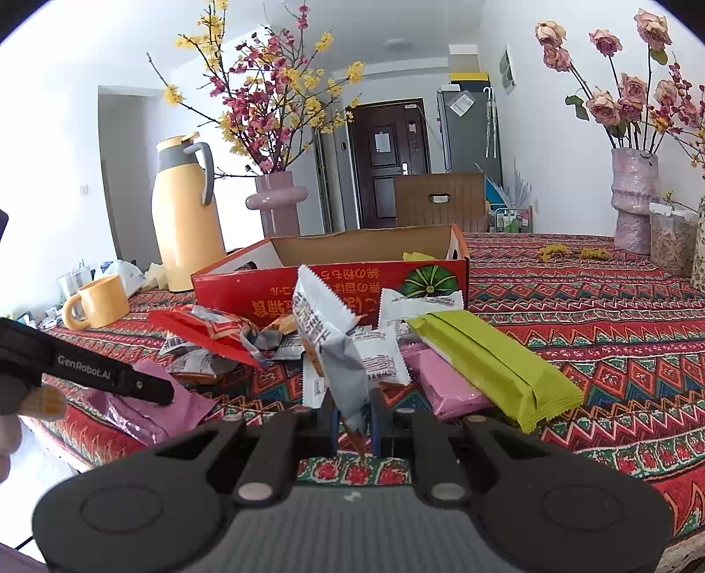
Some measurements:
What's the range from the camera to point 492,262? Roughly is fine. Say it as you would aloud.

fifty-two centimetres

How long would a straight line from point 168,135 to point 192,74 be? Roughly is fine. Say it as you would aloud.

seventy-seven centimetres

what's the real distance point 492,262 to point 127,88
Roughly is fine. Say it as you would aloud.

three hundred seventy-three centimetres

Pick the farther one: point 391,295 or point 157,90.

point 157,90

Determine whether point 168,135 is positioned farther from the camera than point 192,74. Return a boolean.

true

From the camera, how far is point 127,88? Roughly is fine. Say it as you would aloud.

two hundred nine centimetres

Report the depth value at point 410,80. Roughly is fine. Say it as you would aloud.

three hundred sixty-five centimetres

